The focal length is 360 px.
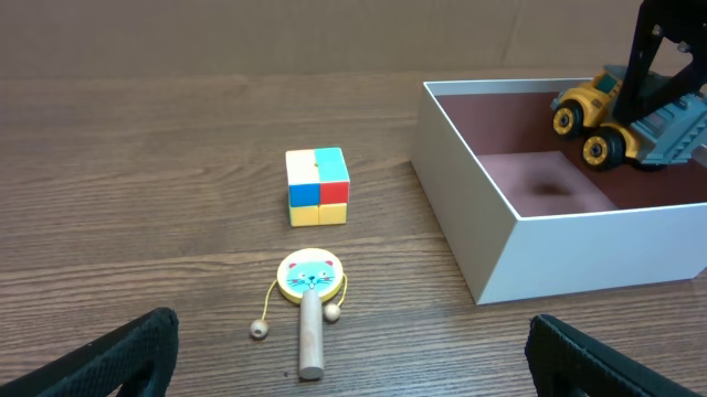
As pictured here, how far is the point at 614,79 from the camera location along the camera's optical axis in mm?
285

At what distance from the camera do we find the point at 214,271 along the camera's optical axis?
280mm

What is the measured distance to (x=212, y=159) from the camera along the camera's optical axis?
0.390m

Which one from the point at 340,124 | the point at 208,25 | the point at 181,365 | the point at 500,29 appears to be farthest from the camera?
the point at 500,29

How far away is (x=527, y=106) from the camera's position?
372mm

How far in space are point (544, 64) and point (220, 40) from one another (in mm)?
543

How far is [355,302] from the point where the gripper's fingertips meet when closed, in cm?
17.5

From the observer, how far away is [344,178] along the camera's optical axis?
0.294 meters

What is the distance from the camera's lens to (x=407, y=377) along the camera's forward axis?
226 mm

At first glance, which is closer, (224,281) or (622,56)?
(224,281)

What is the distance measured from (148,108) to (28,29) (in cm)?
19.8

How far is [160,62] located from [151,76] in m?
0.028

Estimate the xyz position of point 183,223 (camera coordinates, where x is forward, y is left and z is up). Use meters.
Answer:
(0.318, 0.151, -0.021)

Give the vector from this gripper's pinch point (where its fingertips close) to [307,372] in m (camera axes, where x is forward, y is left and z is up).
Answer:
(0.120, 0.027, -0.070)

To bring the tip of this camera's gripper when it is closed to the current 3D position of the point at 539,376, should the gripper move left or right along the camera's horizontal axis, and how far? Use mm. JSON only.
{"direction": "right", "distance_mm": 48}

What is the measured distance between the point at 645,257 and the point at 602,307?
0.050 metres

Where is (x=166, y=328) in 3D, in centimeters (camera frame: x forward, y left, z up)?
(9.0, 4.7, -3.2)

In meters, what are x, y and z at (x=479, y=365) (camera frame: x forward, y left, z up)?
(0.234, -0.083, -0.109)

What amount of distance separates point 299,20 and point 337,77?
3.83 inches

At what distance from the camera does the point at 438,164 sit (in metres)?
0.321

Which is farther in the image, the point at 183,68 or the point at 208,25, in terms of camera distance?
the point at 183,68

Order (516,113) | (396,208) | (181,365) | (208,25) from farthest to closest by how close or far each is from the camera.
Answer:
(208,25), (516,113), (396,208), (181,365)

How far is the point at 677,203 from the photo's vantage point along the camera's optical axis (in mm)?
298

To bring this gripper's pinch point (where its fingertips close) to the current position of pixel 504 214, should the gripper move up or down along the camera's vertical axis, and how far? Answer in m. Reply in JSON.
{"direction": "up", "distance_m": 0.025}

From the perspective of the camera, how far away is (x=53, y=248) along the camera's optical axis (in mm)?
291

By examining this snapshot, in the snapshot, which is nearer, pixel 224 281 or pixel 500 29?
pixel 224 281

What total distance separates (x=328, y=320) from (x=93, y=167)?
30.7 cm
